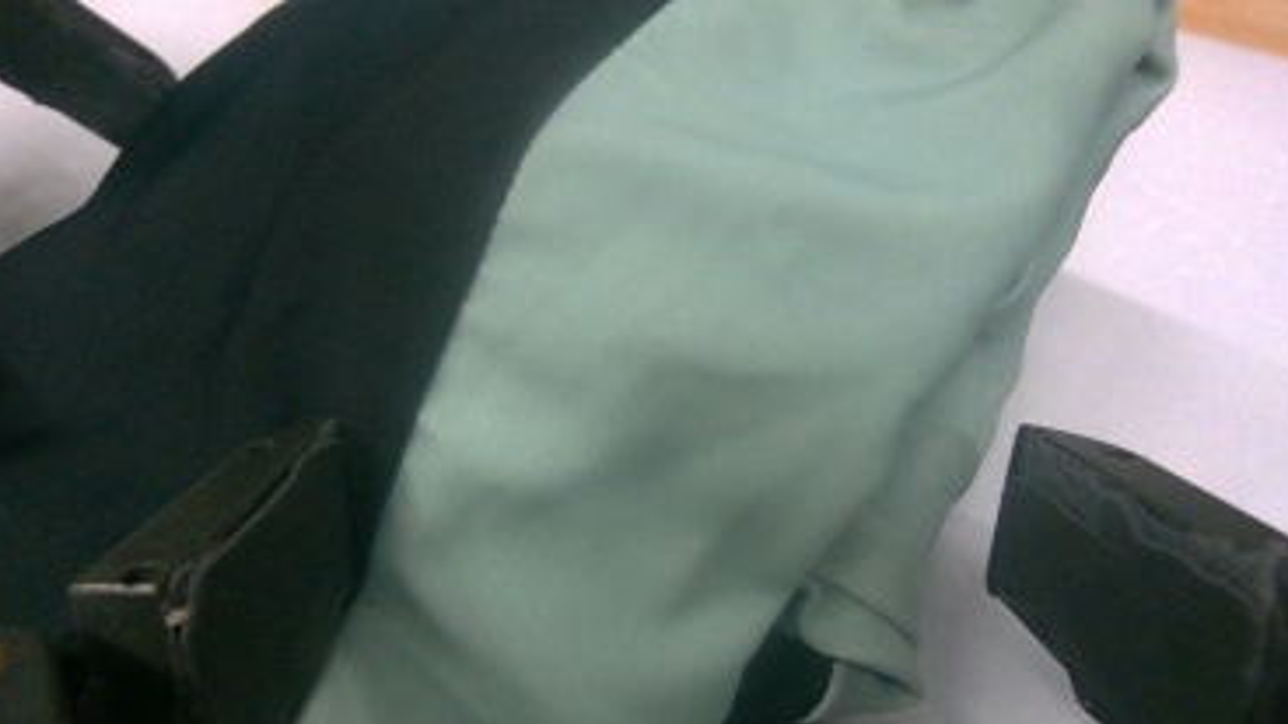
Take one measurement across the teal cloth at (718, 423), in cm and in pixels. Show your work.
Physical span ≈ 6.5 cm
Opposite edges: (465, 318), (939, 516)
Apparent span = sqrt((939 - 465)^2 + (516 - 318)^2) = 514 px
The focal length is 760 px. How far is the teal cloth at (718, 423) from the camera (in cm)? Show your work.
Depth = focal length * physical span / apparent span = 760 * 6.5 / 514 = 9.6 cm
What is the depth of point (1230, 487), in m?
0.144
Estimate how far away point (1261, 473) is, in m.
0.146
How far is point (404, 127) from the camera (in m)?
0.108
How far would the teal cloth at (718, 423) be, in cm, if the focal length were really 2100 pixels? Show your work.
Depth = focal length * physical span / apparent span = 2100 * 6.5 / 514 = 26.6 cm
